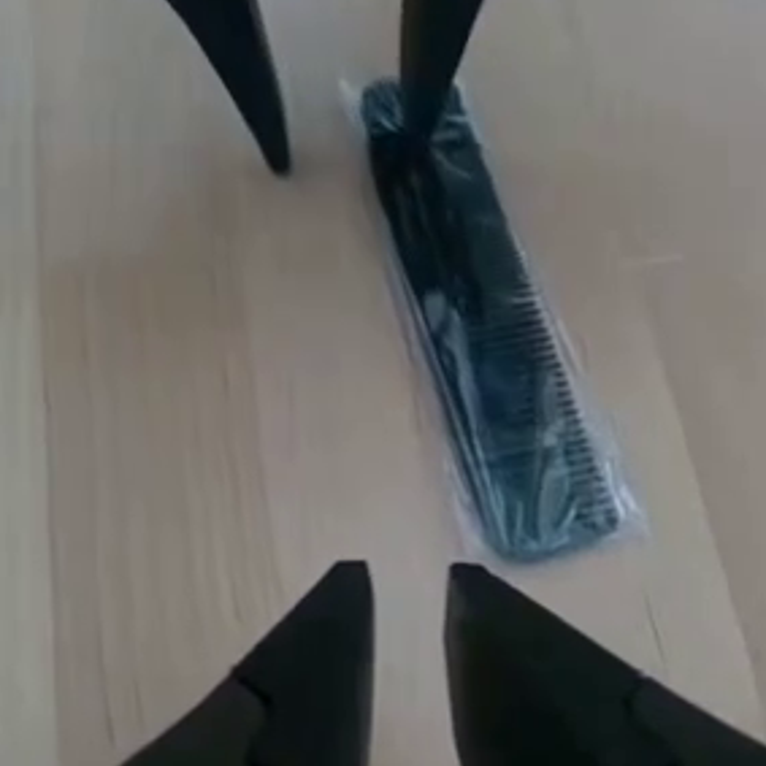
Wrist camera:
Determine whether the black comb @ (545,493) is narrower than 70mm.
[1] Yes
[2] No
-> 1
